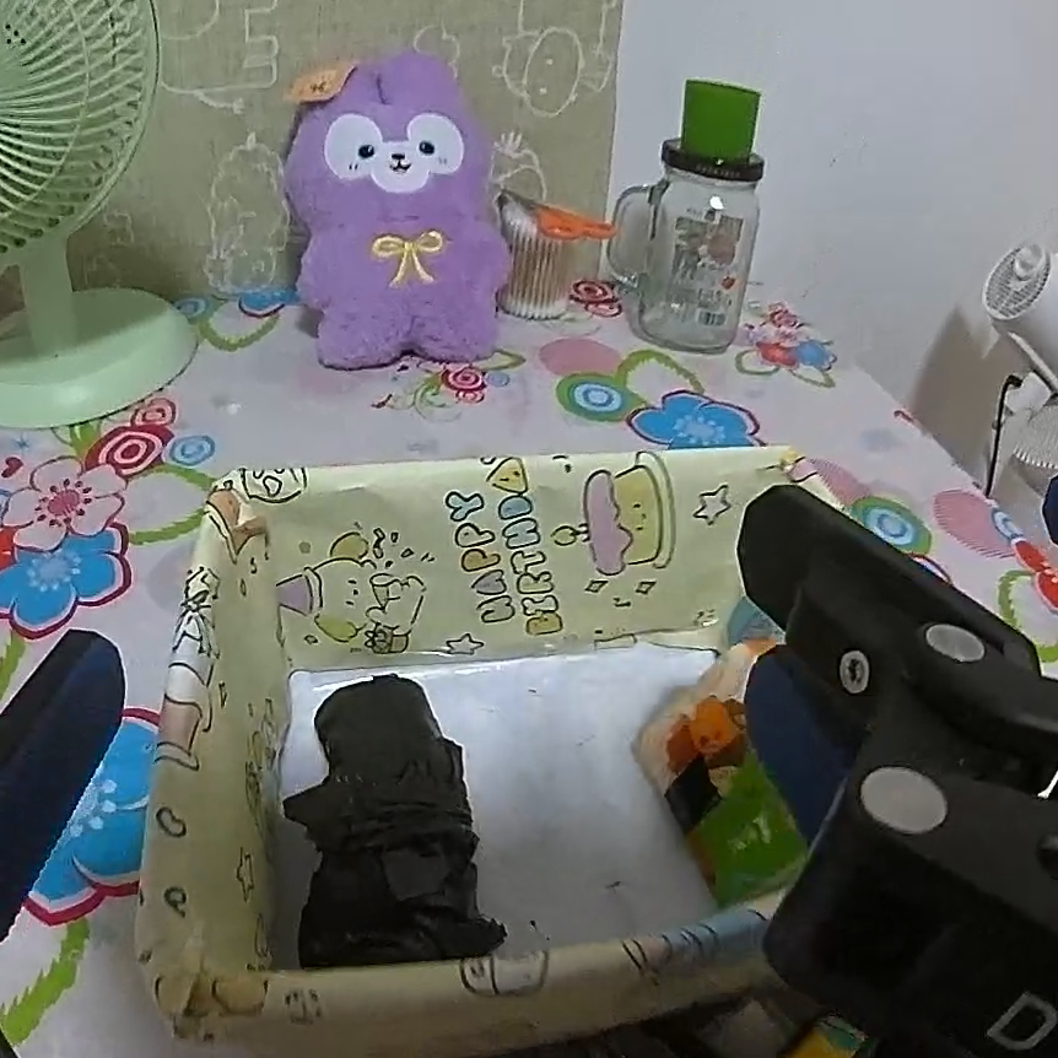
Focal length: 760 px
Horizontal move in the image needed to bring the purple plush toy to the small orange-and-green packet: right.
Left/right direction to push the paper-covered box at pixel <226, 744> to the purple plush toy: right.
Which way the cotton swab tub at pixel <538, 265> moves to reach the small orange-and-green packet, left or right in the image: right.
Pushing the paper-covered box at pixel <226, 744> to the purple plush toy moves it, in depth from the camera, farther
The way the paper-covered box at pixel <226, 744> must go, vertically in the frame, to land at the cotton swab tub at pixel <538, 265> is up.
